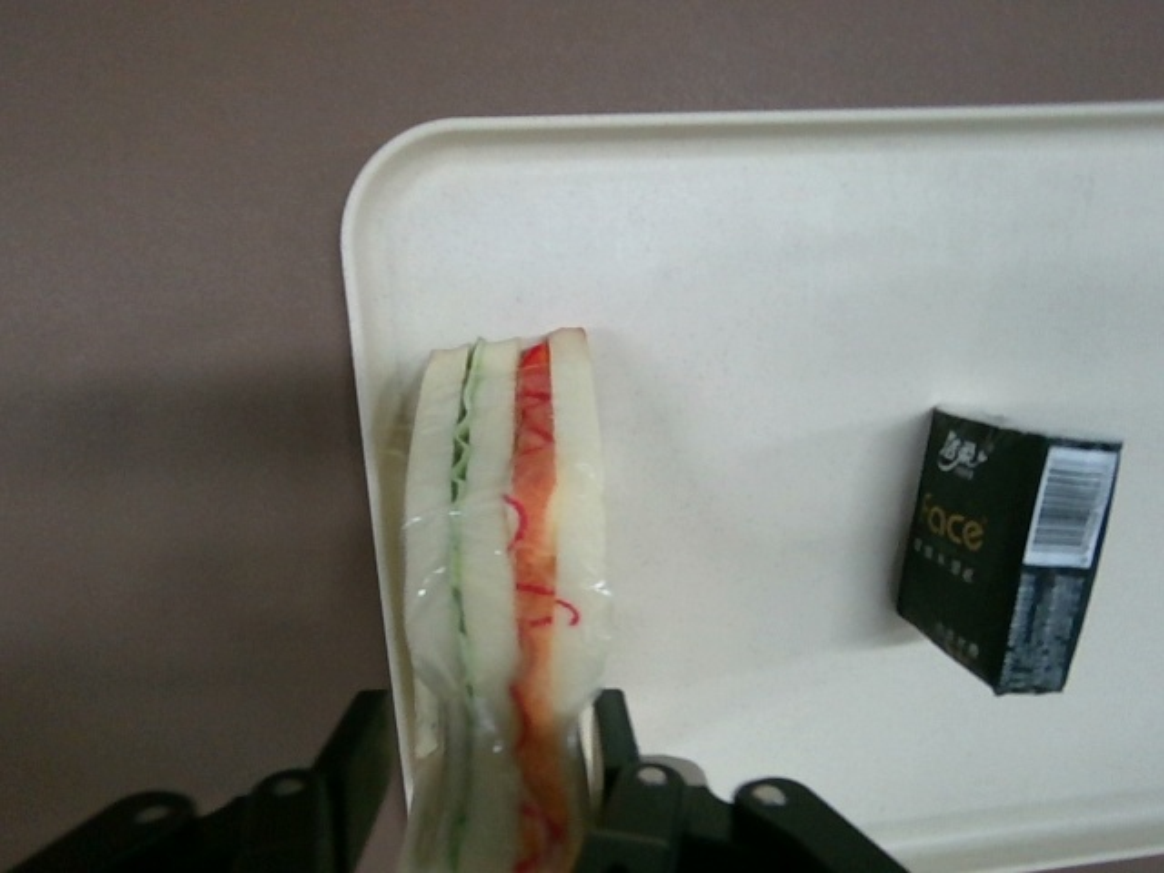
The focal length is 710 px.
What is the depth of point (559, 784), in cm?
13.3
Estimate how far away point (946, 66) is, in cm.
21.7
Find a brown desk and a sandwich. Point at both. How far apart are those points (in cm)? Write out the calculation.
Brown desk: at (164, 364), depth ≈ 20.8 cm
Sandwich: at (506, 601), depth ≈ 14.3 cm
Difference across the image ≈ 12.2 cm
Depth difference = 20.8 − 14.3 = 6.5 cm
Distance = √(difference across the image² + depth difference²) = √(12.2² + 6.5²) = 13.8 cm
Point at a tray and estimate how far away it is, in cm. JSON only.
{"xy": [764, 328], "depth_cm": 22.3}
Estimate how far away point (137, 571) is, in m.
0.22
